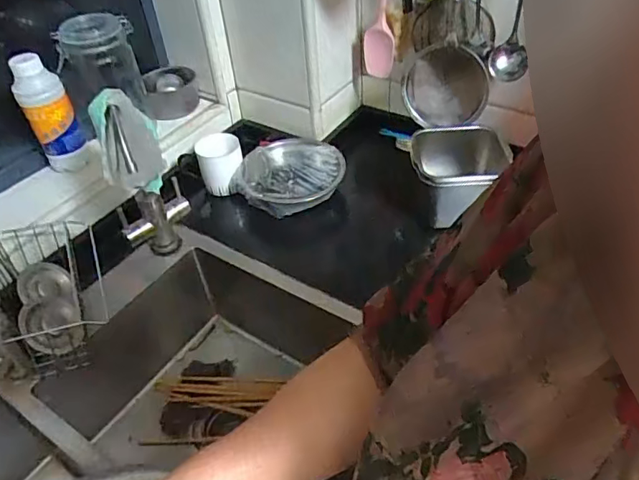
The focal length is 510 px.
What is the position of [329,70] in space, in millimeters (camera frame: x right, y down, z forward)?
(18, -301, 897)

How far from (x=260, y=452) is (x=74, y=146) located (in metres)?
0.664

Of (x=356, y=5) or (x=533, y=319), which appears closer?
(x=533, y=319)

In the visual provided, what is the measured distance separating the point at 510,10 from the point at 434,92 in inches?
6.43

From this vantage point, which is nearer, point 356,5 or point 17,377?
point 17,377

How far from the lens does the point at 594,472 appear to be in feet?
0.635

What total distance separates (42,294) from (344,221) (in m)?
0.471

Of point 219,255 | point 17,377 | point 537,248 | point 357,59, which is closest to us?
point 537,248

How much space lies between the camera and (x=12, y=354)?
2.105 ft

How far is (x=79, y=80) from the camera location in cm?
82.6

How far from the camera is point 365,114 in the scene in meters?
1.019

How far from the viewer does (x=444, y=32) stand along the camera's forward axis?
79.8 cm

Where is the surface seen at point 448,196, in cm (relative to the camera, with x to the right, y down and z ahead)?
(19.6, -6.6, 76.6)

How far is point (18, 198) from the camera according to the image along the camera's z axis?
82.2 cm

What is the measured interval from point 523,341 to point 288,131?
0.840 meters

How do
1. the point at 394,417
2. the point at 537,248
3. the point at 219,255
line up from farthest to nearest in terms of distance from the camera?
the point at 219,255
the point at 394,417
the point at 537,248

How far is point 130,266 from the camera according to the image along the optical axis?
31.85 inches

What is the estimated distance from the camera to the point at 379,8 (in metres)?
0.850

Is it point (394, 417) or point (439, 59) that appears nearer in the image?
point (394, 417)

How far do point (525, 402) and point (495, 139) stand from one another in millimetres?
706

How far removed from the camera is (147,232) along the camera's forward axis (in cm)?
78.1

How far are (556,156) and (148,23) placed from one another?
103.5 centimetres

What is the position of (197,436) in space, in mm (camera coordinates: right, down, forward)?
(-188, 302, 785)
